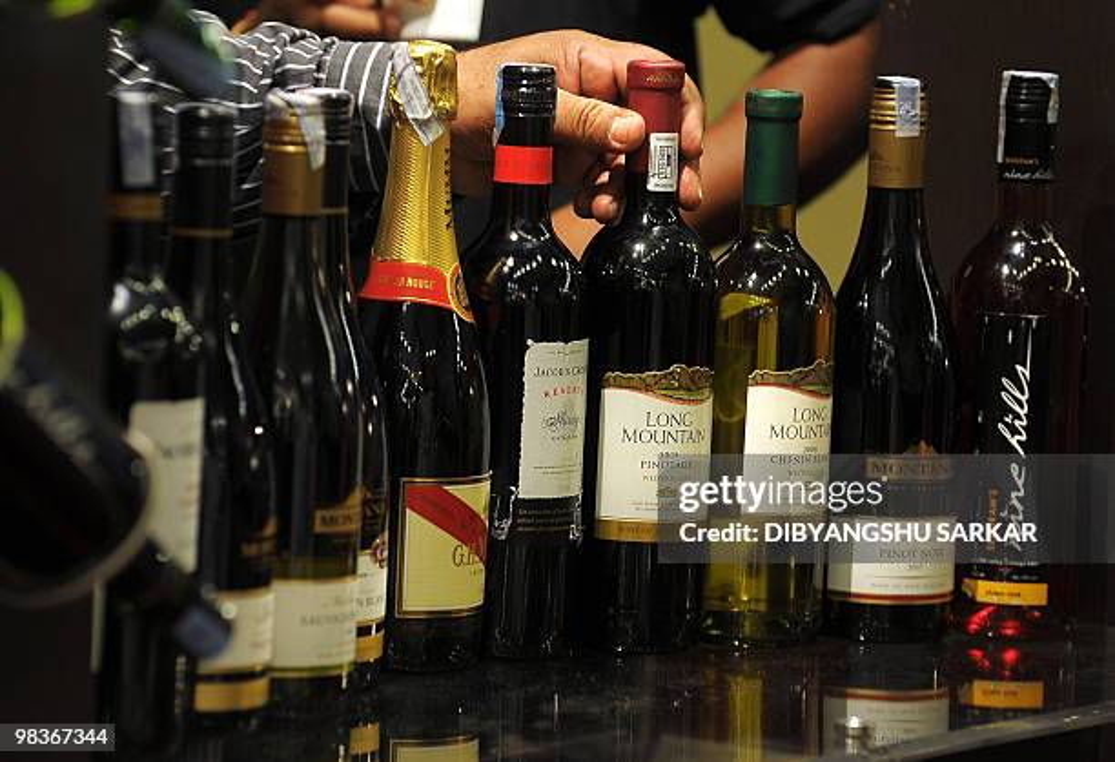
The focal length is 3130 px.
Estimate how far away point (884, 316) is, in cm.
172.1
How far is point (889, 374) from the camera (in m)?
1.71
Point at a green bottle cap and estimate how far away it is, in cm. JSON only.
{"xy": [771, 148], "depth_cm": 165.0}
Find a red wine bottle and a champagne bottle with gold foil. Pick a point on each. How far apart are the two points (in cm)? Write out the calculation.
Red wine bottle: at (645, 383), depth ~ 161.0 cm
Champagne bottle with gold foil: at (427, 381), depth ~ 158.1 cm
Difference across the image ~ 11.1 cm
Depth difference = 161.0 - 158.1 = 2.9 cm
Straight-line distance = sqrt(difference across the image**2 + depth difference**2) = sqrt(11.1**2 + 2.9**2) = 11.5 cm
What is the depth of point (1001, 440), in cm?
172.7
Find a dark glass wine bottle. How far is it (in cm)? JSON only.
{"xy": [150, 414], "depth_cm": 130.8}
